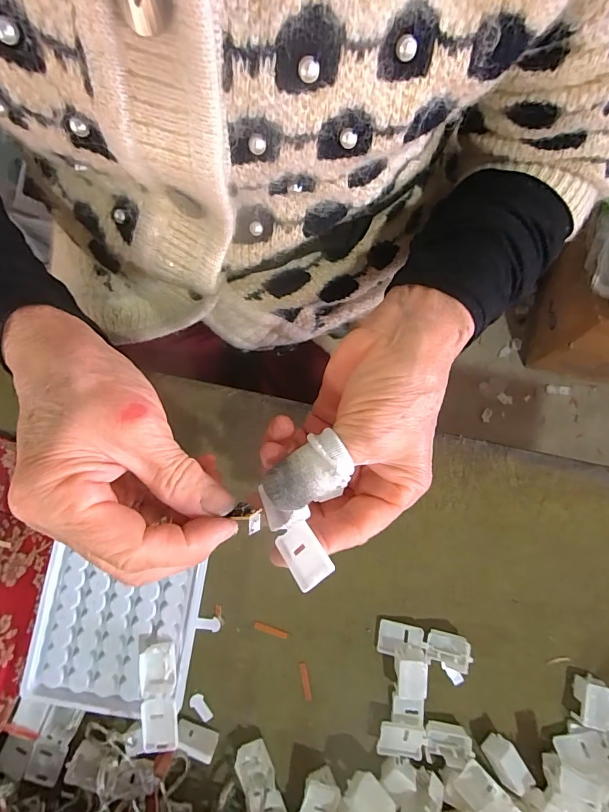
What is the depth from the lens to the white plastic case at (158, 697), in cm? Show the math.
Edges: (156, 642), (161, 752)
Physical size across the line of sight ≈ 6.5 cm
Size in the image = √((161 − 156)² + (752 − 642)²) = 110 px
Focal length ≈ 410 px
Depth = focal length × physical size ÷ size in the image = 410 × 6.5 ÷ 110 = 24.2 cm
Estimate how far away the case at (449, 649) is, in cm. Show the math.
Edges: (426, 640), (472, 660)
Physical size across the line of sight ≈ 3.2 cm
Size in the image = √((472 − 426)² + (660 − 640)²) = 50 px
Depth = focal length × physical size ÷ size in the image = 410 × 3.2 ÷ 50 = 26.2 cm
